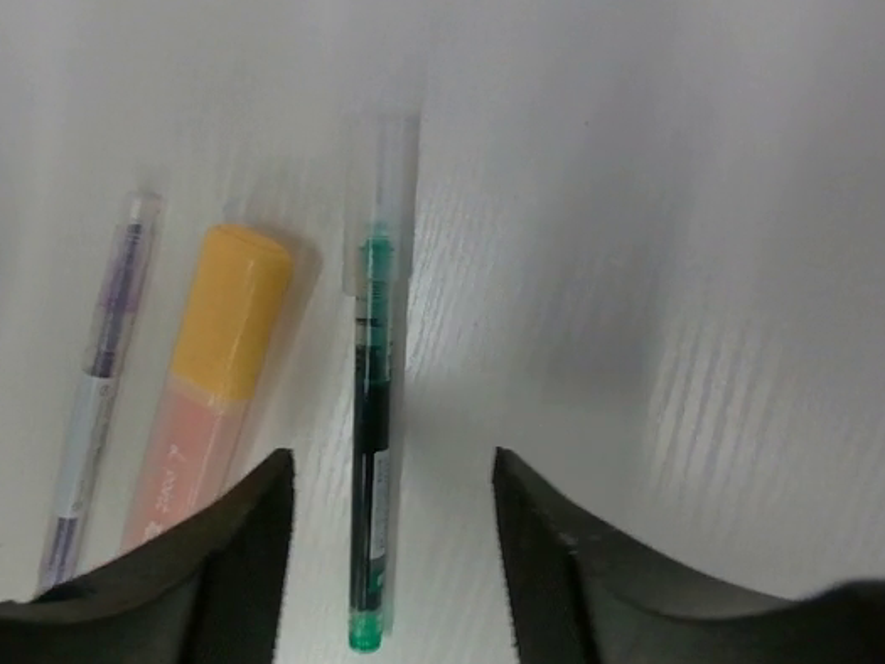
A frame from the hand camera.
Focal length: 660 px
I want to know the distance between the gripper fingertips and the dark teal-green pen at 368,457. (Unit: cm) About 2 centimetres
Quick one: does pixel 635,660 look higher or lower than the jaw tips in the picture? Lower
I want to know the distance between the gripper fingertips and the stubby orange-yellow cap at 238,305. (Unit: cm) About 6 centimetres
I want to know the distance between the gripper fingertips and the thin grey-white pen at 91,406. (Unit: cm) About 10 centimetres
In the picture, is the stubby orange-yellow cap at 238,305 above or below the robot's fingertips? Above
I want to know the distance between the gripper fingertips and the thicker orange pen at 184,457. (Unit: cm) About 7 centimetres
